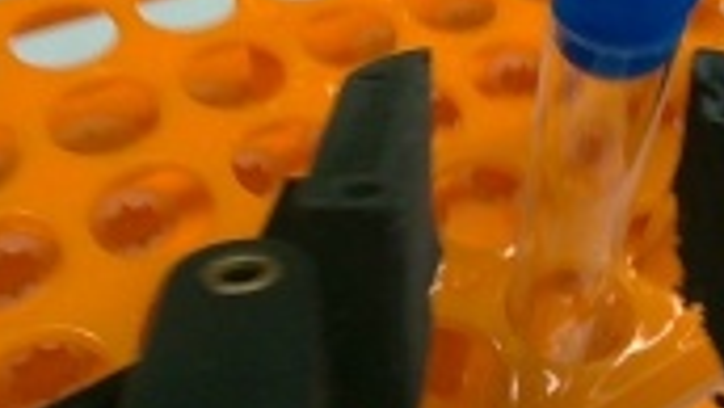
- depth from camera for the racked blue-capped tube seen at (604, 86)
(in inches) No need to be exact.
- 3 inches.
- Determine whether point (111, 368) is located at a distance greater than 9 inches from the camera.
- No
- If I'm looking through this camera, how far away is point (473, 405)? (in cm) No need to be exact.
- Point (473, 405) sits about 13 centimeters away.
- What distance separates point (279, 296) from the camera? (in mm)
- 71 millimeters.
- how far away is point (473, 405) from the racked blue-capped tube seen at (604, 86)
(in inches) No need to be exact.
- 2 inches or so.
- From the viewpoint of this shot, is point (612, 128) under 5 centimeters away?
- No
